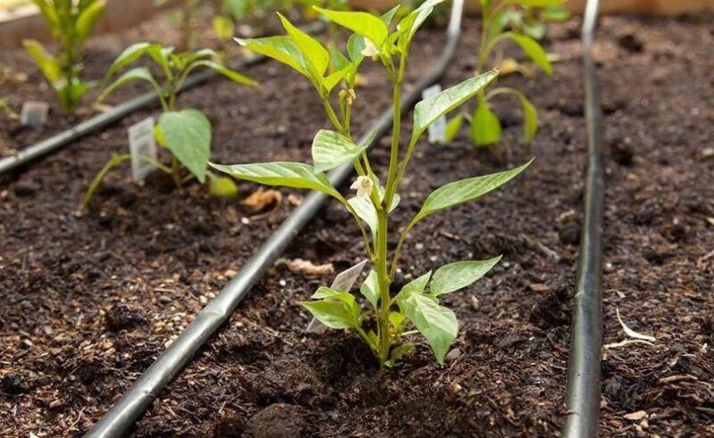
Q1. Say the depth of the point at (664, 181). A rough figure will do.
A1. The point at (664, 181) lies at roughly 124 cm from the camera.

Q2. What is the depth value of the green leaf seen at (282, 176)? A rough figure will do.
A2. The range from the camera to the green leaf seen at (282, 176) is 80 cm.

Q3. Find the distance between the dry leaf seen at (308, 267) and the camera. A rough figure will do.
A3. The dry leaf seen at (308, 267) is at a depth of 106 cm.

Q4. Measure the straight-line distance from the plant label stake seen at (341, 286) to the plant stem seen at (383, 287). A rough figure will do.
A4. The Euclidean distance from the plant label stake seen at (341, 286) to the plant stem seen at (383, 287) measures 6 cm.

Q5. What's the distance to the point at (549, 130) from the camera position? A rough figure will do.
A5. The point at (549, 130) has a depth from the camera of 141 cm.

